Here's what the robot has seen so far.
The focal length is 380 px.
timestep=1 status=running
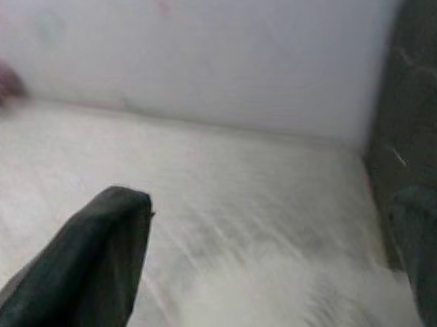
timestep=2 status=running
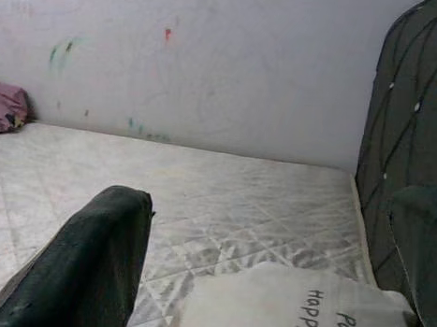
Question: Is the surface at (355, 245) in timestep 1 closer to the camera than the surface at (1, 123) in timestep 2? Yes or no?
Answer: yes

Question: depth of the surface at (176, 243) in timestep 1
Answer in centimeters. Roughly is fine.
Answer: 74

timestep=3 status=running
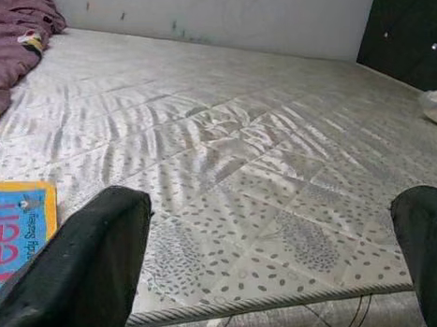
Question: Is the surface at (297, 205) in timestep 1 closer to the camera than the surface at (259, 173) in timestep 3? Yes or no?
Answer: no

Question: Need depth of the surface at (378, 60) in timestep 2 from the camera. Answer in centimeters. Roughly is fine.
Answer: 110

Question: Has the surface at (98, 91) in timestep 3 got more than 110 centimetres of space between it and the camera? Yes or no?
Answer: no

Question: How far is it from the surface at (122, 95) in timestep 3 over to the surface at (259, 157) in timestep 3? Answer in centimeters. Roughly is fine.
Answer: 33

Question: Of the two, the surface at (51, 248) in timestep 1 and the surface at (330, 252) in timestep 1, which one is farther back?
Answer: surface at (330, 252) in timestep 1

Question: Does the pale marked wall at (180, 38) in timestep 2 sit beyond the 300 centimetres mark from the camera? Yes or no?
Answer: no

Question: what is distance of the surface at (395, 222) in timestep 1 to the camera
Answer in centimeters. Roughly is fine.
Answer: 10

